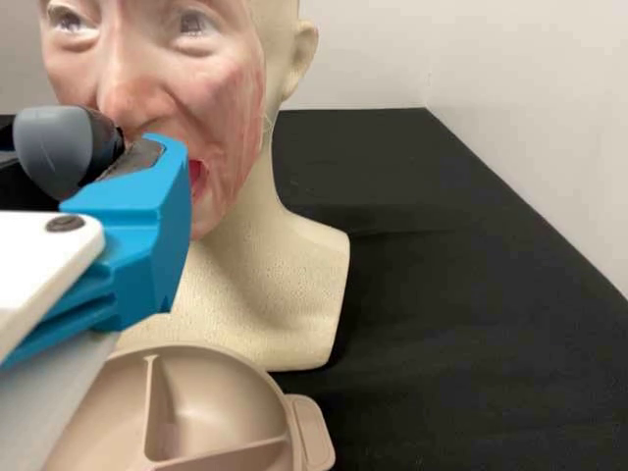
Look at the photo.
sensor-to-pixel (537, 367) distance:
33.1 centimetres.
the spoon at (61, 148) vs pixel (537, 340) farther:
Pixel (537, 340).
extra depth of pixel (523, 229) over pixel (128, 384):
21.0 centimetres.
